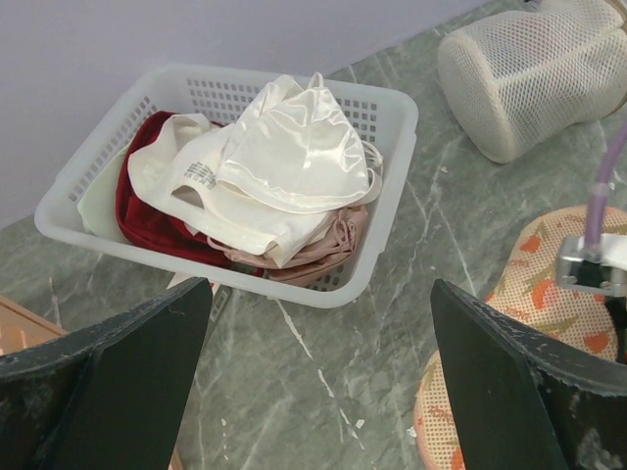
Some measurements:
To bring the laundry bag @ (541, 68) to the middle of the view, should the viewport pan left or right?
right

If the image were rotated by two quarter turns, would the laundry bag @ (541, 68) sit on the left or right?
left

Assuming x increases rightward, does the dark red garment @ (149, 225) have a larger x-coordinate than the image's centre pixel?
no

